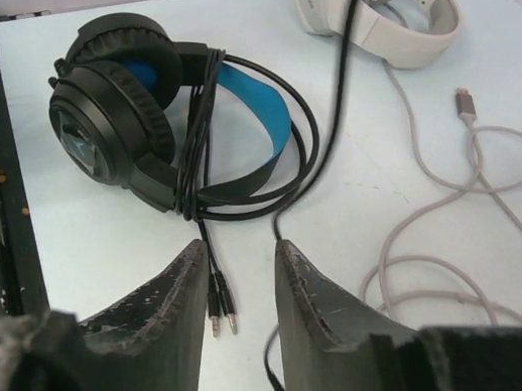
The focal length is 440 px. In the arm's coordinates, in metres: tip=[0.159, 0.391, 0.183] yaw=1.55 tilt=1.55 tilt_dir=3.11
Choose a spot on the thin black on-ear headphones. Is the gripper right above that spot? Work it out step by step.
Thin black on-ear headphones: at (114, 137)
Spot straight below the gripper: (220, 387)
Error right in the image ≈ -0.082 m
Error up in the image ≈ 0.144 m
Image right, in the arm's axes = (cos(yaw), sin(yaw)) = (cos(1.55), sin(1.55)) = (0.021, 1.000)
Image up, in the arm's axes = (-sin(yaw), cos(yaw)) = (-1.000, 0.021)
Move = error right × image right + error up × image up = -0.082 × (0.021, 1.000) + 0.144 × (-1.000, 0.021) = (-0.146, -0.079) m
Goal = tip + move = (0.159, 0.391) + (-0.146, -0.079) = (0.013, 0.312) m
Length of the move = √((-0.146)² + (-0.079)²) = 0.166 m
Lined up (within 0.02 m)? 0.166 ≥ 0.02, so no
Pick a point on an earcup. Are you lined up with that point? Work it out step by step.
Earcup: at (111, 71)
Spot straight below the gripper: (220, 387)
Error right in the image ≈ -0.088 m
Error up in the image ≈ 0.186 m
Image right, in the arm's axes = (cos(yaw), sin(yaw)) = (cos(1.55), sin(1.55)) = (0.021, 1.000)
Image up, in the arm's axes = (-sin(yaw), cos(yaw)) = (-1.000, 0.021)
Move = error right × image right + error up × image up = -0.088 × (0.021, 1.000) + 0.186 × (-1.000, 0.021) = (-0.188, -0.084) m
Goal = tip + move = (0.159, 0.391) + (-0.188, -0.084) = (-0.029, 0.307) m
Length of the move = √((-0.188)² + (-0.084)²) = 0.206 m
Lined up (within 0.02 m)? 0.206 ≥ 0.02, so no
